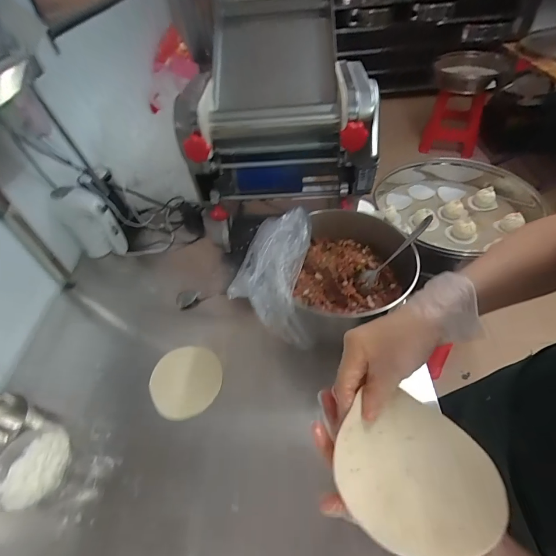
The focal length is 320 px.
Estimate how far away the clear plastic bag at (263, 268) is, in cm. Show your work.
Opposite edges: (301, 207), (301, 348)
Actual size across the line of sight: about 23.7 cm
Apparent size = 348 - 207 = 141 px
Distance = focal length * actual size / apparent size = 320 * 23.7 / 141 = 53.8 cm
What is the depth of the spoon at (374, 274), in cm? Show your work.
Opposite edges: (361, 285), (432, 215)
Actual size across the line of sight: about 17.1 cm
Apparent size = sqrt((432 - 361)^2 + (285 - 215)^2) = 100 px
Distance = focal length * actual size / apparent size = 320 * 17.1 / 100 = 54.7 cm
